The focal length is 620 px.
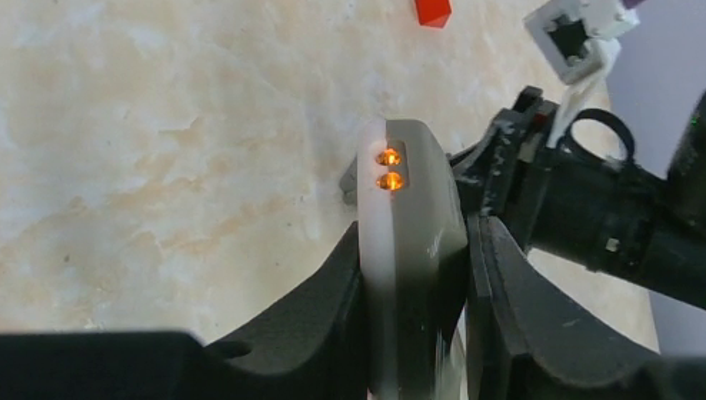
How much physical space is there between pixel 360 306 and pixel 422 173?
0.111 ft

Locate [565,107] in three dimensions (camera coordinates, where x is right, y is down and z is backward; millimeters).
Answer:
(108, -47, -302)

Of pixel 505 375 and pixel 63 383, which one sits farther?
pixel 505 375

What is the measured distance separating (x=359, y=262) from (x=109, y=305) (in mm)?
227

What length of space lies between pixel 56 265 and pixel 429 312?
0.759ft

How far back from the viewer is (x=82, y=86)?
0.314 metres

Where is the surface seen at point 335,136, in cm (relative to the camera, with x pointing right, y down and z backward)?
(-1.1, -4.4, -42.9)

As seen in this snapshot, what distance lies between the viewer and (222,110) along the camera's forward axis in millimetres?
368

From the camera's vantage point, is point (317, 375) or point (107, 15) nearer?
point (317, 375)

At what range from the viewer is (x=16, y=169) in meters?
0.290

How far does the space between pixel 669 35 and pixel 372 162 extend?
0.825 meters

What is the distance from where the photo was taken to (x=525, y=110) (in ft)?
1.122

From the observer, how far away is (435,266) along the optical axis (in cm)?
11.7

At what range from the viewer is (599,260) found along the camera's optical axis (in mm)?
310

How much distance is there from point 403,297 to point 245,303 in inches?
10.17

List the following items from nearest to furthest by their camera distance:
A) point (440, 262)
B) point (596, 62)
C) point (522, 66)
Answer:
point (440, 262) → point (596, 62) → point (522, 66)

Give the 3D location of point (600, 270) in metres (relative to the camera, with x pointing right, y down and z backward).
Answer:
(0.130, 0.037, -0.315)

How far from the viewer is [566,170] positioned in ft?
1.023

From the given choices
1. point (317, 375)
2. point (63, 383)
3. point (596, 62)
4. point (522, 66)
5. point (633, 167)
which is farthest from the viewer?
point (522, 66)

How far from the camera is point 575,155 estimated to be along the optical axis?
0.318 meters

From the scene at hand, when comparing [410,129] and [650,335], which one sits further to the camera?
[650,335]

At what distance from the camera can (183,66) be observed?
1.166 feet

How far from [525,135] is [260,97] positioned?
171 mm
